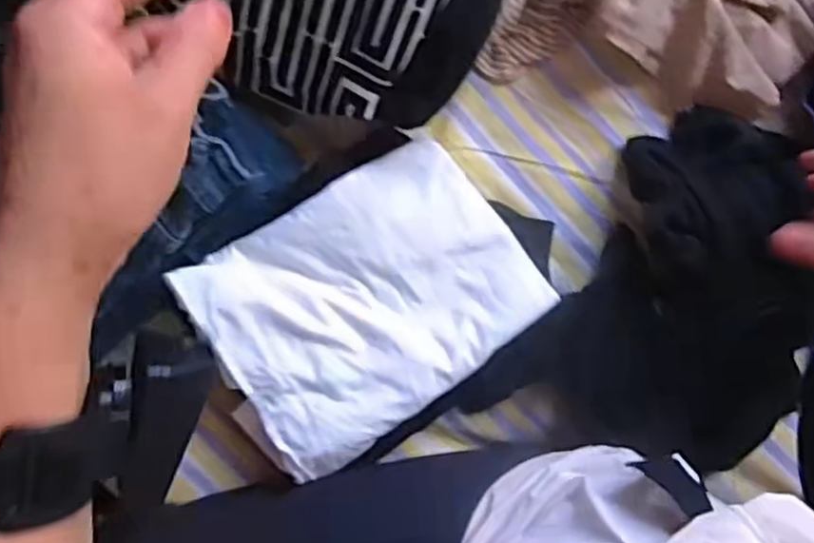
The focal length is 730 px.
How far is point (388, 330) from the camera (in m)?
0.549
